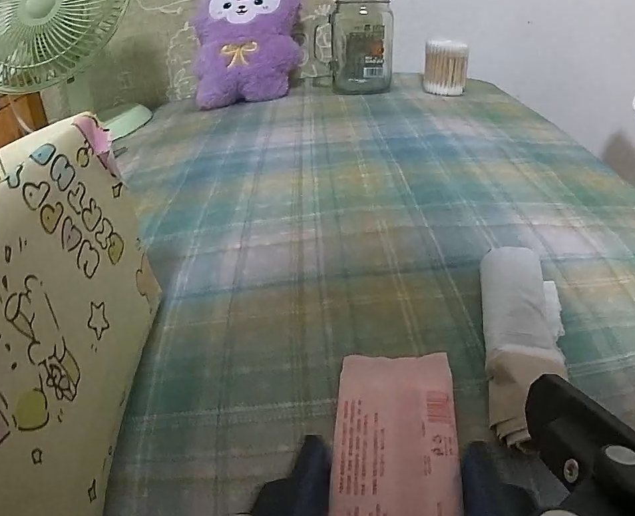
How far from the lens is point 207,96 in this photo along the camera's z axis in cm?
48.9

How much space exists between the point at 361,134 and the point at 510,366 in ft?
0.907

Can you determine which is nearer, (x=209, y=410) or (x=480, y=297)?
(x=209, y=410)

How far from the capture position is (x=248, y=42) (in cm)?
45.7

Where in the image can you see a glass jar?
[361, 44]

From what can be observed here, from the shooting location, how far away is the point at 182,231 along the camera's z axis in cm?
24.5

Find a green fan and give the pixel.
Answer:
(44,6)

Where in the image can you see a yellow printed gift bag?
(0, 343)

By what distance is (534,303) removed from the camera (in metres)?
0.145

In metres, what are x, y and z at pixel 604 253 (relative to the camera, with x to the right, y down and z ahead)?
(0.162, -0.010, 0.194)

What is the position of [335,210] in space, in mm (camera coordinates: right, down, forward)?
(10, -29, 244)

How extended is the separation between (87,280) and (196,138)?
0.309m

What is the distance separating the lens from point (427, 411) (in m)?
0.119

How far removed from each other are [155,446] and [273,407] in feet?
0.153

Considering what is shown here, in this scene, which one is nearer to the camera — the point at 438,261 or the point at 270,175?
the point at 438,261

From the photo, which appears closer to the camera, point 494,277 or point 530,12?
point 494,277

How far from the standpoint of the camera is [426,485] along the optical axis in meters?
0.099

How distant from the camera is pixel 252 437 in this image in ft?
0.420

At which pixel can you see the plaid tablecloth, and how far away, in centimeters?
[352, 198], 25.4 centimeters

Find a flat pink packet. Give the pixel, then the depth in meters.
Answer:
(395,476), 0.103 meters

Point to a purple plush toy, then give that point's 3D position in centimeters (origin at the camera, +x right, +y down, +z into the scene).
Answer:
(244, 34), at (-10.0, -28.0, 45.3)

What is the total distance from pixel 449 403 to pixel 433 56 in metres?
0.471

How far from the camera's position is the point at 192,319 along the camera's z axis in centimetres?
17.9
